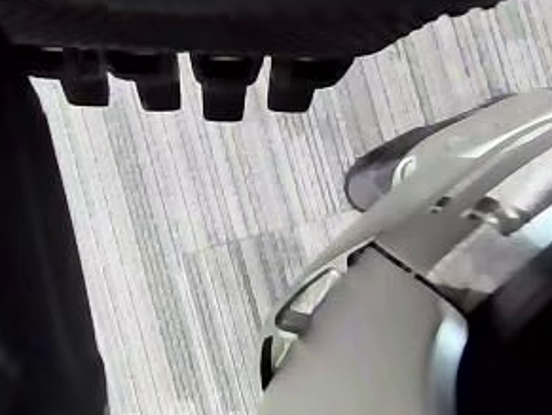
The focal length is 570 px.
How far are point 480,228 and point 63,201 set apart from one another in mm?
133

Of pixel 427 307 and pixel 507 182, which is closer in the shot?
pixel 427 307

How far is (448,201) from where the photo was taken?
0.202 m

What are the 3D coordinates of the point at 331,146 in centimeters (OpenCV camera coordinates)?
(6.2, -7.1, 66.6)

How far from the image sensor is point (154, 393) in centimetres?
72.3

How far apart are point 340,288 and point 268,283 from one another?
19.60 inches

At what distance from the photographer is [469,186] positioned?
0.200m

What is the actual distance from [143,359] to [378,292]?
599mm

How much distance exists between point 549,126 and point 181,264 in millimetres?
553

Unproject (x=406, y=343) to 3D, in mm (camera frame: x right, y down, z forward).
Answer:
(33, 35, 156)

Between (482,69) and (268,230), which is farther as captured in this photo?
(268,230)

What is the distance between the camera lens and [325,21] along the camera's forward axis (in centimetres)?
6.1

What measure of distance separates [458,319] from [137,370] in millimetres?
634

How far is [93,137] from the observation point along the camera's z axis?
27.84 inches

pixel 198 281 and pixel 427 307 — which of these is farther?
pixel 198 281

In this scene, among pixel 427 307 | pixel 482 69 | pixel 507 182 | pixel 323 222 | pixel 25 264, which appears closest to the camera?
pixel 25 264

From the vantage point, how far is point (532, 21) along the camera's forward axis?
1.745 ft

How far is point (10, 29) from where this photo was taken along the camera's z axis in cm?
5.5

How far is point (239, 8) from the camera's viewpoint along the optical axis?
0.054 m

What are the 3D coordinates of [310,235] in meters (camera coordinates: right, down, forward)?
(0.038, 0.032, 0.680)

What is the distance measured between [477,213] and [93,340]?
0.135 meters

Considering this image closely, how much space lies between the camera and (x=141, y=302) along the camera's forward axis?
0.716 meters

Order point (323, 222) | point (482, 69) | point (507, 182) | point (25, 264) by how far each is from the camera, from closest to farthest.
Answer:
point (25, 264), point (507, 182), point (482, 69), point (323, 222)
